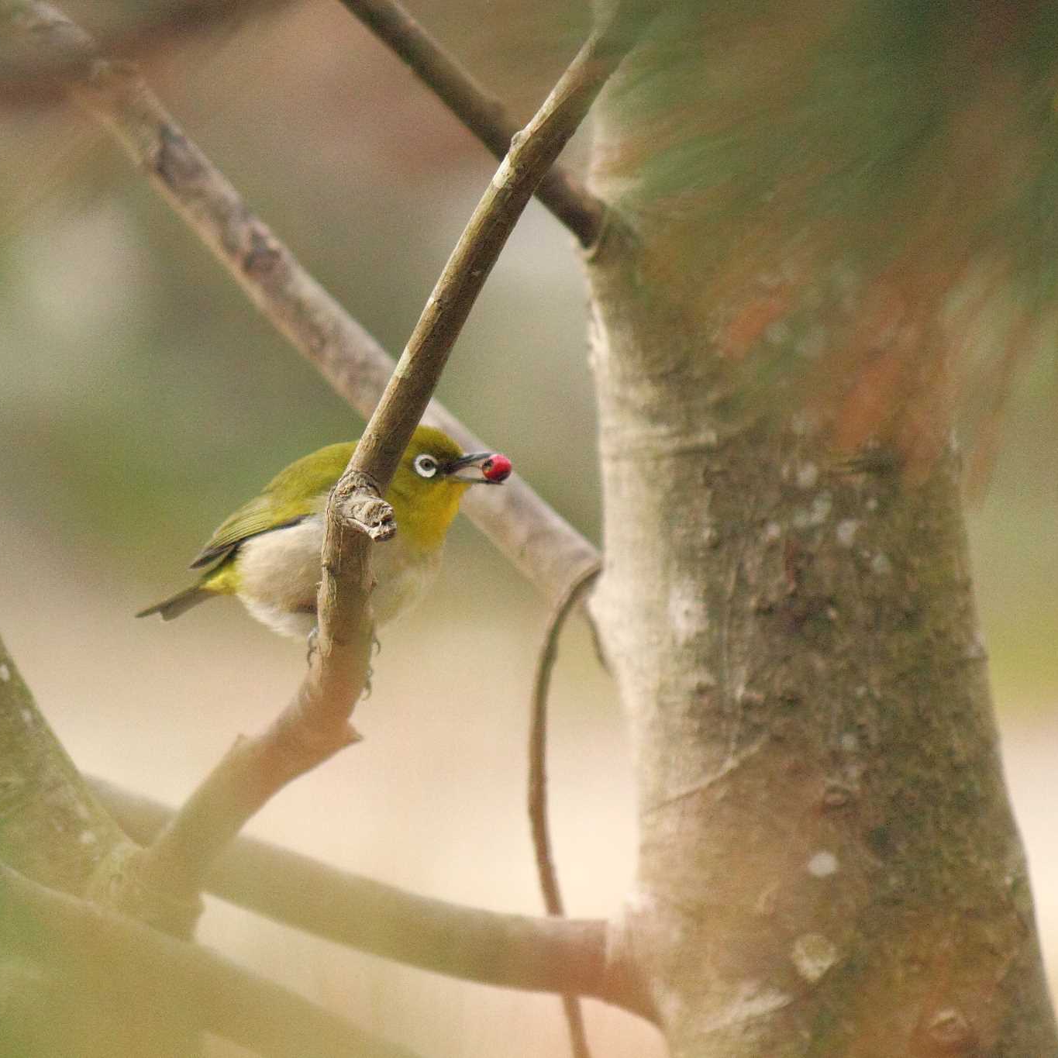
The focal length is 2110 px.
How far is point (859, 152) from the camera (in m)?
0.301
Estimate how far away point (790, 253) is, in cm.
30.7
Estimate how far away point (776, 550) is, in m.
0.439
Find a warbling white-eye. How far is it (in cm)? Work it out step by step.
Location: (295, 535)
Opposite edges: (137, 615), (508, 462)
Size in the image = sqrt((508 - 137)**2 + (615 - 462)**2) = 401 px
Real size ~ 10.8 cm
Depth = focal length * real size / size in the image = 2110 * 10.8 / 401 = 56.8 cm
